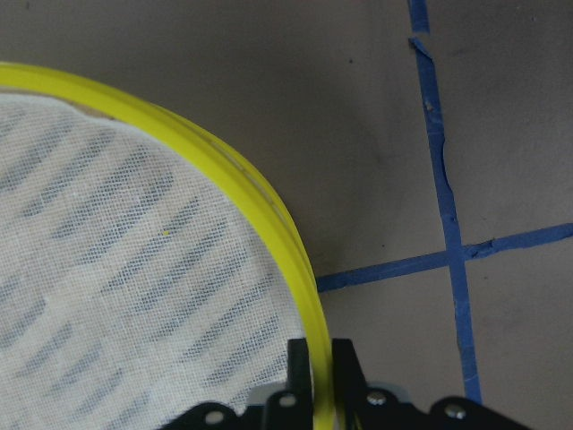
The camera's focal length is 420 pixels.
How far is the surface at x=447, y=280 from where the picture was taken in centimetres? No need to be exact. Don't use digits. Twenty-six centimetres
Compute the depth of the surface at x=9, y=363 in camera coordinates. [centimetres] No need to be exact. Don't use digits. Seventeen centimetres
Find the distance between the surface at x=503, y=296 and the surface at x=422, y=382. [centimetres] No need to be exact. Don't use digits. Eight centimetres
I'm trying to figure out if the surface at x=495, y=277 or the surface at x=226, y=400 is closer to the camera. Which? The surface at x=226, y=400
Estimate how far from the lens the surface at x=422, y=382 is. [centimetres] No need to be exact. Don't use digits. Twenty-seven centimetres
